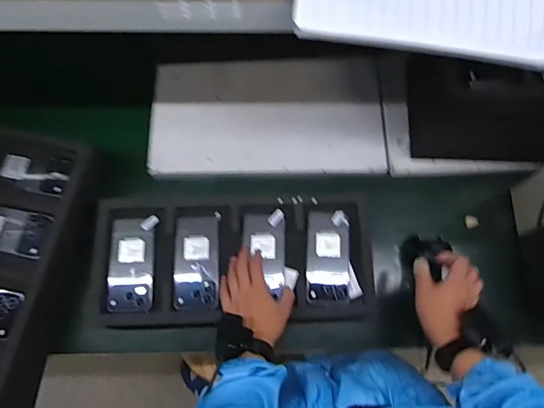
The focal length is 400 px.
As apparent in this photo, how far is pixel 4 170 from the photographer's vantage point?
2.208 ft

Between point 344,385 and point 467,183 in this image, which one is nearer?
point 344,385

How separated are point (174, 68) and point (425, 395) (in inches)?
27.90

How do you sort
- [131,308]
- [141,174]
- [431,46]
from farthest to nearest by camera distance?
[141,174] → [131,308] → [431,46]

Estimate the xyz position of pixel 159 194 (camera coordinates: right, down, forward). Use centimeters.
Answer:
(-19.7, -1.7, 70.5)

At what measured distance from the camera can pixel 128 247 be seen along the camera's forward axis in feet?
2.22

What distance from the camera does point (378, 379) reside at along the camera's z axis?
0.53 meters

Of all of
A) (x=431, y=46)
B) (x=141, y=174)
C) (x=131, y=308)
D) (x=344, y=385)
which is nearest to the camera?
(x=431, y=46)

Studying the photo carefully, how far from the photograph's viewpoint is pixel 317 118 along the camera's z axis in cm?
77.9

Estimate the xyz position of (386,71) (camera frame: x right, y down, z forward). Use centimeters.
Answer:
(23.3, -26.9, 79.3)

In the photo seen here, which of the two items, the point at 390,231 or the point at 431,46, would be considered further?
the point at 390,231

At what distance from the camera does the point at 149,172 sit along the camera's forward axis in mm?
734

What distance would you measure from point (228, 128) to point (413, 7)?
426 mm

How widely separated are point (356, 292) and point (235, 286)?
0.679ft

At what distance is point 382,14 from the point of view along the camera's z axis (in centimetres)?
40.9

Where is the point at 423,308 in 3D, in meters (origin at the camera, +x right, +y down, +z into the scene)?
(0.221, 0.152, 0.567)

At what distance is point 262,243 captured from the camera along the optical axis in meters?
0.69

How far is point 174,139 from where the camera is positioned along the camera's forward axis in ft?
2.44

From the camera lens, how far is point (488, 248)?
72.0cm

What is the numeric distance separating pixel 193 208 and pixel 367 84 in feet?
1.39

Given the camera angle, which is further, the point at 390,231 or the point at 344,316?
the point at 390,231

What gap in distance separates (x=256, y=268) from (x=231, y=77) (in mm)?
398

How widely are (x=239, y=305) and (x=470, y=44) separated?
1.537ft
